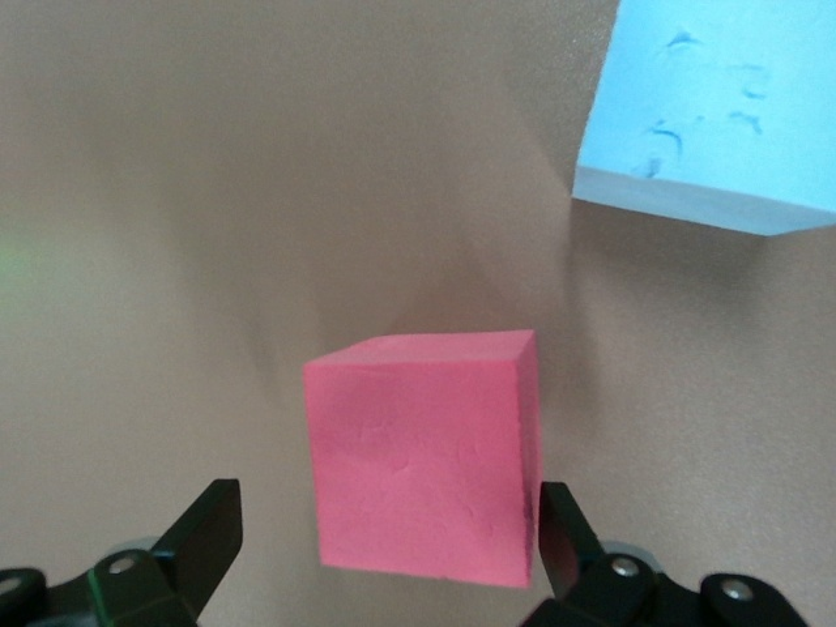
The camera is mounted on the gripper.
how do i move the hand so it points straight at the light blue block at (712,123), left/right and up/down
right: 0.072 m / up: 0.108 m

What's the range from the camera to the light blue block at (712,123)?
about 0.106 m

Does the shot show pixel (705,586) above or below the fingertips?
below

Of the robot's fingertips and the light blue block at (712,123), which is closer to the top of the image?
the light blue block at (712,123)

